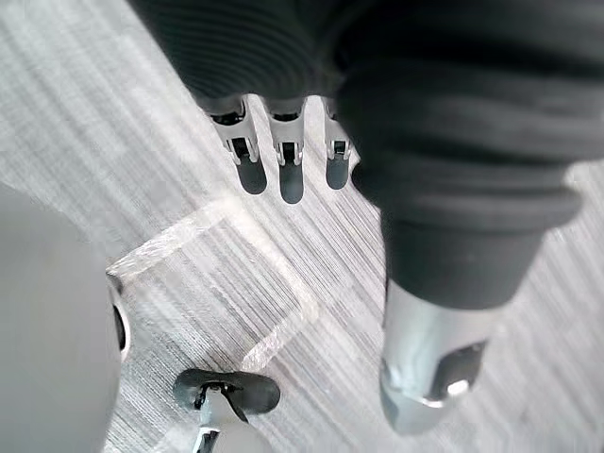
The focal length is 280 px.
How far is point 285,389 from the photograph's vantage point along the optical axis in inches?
21.65

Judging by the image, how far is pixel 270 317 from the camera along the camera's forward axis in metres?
0.556

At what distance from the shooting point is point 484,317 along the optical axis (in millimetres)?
66

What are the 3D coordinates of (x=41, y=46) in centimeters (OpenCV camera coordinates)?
(-46.5, -32.1, 48.4)

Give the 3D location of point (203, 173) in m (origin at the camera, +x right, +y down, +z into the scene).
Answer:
(-0.205, -0.115, 0.546)

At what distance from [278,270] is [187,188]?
0.233m

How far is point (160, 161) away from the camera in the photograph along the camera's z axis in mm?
524

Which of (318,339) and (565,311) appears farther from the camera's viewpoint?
(565,311)

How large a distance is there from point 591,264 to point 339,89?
1.395m

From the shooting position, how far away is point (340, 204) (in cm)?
63.4

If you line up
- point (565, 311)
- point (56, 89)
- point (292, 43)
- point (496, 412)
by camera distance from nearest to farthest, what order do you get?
point (292, 43) → point (56, 89) → point (496, 412) → point (565, 311)

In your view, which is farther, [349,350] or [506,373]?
[506,373]

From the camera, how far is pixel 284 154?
154 millimetres

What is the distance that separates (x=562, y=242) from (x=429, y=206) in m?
1.213

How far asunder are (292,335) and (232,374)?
127 millimetres

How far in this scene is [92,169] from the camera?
0.490 m

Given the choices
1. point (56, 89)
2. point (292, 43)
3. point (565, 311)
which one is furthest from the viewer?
point (565, 311)

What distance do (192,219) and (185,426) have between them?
1.185 feet

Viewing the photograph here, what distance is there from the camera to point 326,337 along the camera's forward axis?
58.8 centimetres

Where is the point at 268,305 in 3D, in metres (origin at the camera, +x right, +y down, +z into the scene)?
(-0.082, 0.141, 0.557)

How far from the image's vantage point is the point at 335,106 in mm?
68

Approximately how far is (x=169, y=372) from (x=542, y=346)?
992 millimetres

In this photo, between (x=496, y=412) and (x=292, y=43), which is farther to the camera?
(x=496, y=412)
